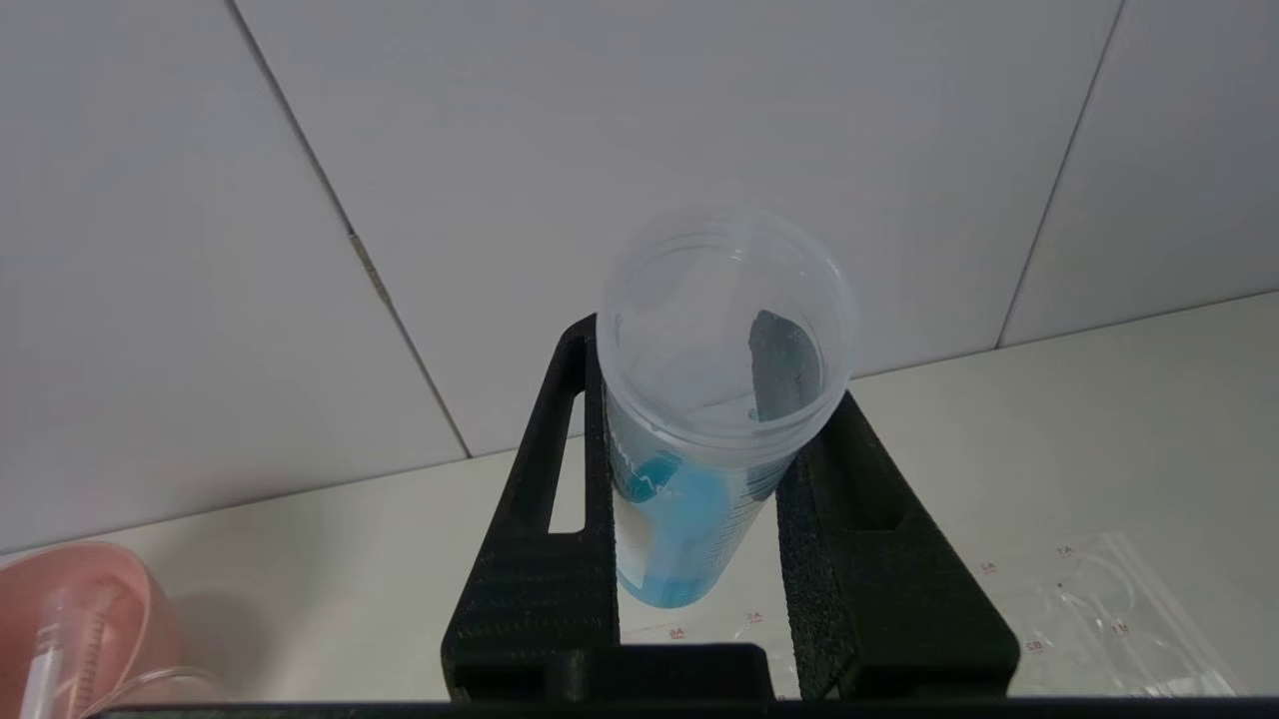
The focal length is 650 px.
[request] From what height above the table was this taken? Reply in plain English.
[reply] The camera is at 0.376 m.
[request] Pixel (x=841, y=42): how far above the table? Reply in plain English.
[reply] It's 0.251 m up.
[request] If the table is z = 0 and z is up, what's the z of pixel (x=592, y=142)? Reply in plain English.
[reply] Its height is 0.225 m.
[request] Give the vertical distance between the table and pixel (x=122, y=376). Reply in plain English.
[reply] Its height is 0.144 m.
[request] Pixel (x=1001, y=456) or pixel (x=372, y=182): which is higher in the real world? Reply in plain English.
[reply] It's pixel (x=372, y=182).
